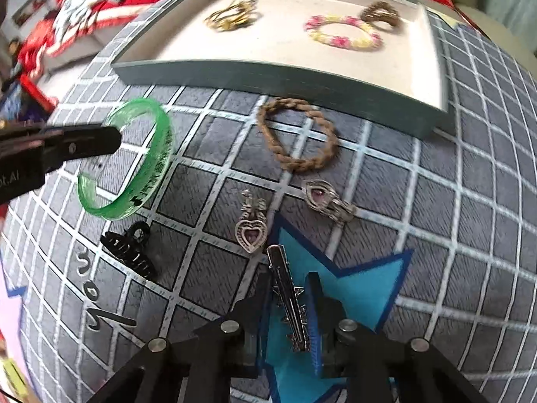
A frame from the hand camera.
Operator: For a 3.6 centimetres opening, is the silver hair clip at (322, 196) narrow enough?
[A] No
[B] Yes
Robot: B
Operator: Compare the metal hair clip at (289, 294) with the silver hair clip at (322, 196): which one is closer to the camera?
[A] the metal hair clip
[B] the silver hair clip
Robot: A
